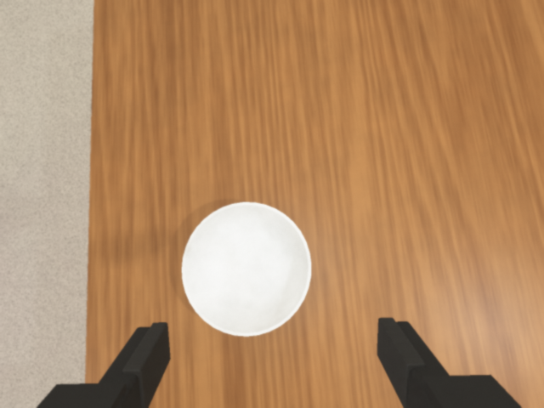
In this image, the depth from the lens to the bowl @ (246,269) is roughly 43.8cm.
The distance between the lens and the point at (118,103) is 51.2cm.
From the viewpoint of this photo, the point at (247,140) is 47.5cm away.
